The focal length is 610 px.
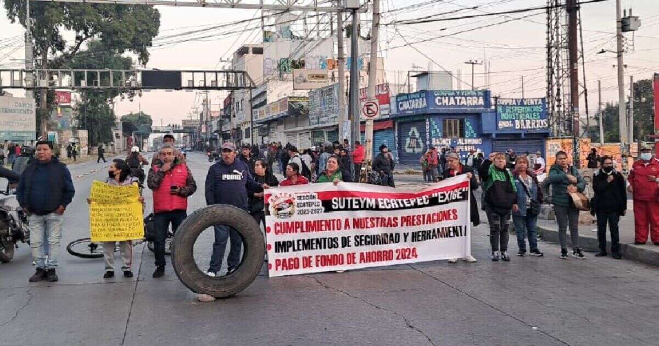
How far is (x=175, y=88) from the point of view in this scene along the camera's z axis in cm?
3853

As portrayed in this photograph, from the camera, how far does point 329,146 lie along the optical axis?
19.0 metres

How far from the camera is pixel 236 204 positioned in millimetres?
7820

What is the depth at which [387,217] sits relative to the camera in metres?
8.78

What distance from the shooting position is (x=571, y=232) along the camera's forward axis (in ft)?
32.5

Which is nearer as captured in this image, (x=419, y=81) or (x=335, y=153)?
(x=335, y=153)

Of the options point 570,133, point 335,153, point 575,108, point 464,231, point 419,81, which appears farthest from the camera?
point 419,81

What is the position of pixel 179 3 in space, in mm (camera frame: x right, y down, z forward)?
(-4204, -4758, 17062)

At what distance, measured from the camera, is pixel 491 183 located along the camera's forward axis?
366 inches

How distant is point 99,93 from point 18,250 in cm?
6378

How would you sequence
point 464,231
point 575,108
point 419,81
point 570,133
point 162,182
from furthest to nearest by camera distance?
point 419,81 > point 570,133 > point 575,108 > point 464,231 > point 162,182

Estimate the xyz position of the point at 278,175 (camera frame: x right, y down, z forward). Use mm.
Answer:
(-2820, 137, 33844)

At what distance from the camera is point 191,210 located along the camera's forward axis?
52.8 ft

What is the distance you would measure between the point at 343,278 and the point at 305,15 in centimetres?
1764

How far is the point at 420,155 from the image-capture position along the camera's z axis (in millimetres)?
36875

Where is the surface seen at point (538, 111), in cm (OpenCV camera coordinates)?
(1349, -399, 3934)

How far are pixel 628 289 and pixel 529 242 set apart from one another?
2.51 meters

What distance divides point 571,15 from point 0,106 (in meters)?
39.8

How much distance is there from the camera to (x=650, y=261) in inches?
371

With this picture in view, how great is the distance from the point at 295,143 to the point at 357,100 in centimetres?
4082

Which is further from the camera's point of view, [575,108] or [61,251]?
[575,108]

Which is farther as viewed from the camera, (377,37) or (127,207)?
(377,37)

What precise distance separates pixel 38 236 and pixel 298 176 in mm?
3554
